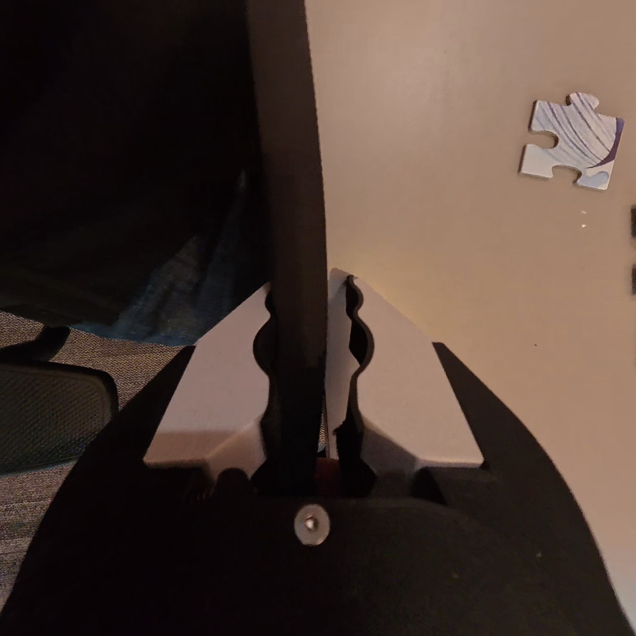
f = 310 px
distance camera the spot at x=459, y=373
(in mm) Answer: 84
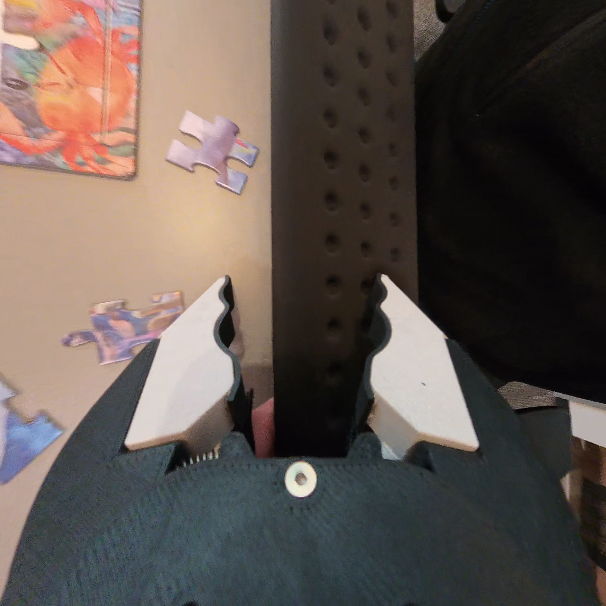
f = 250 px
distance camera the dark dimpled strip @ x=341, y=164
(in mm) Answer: 139
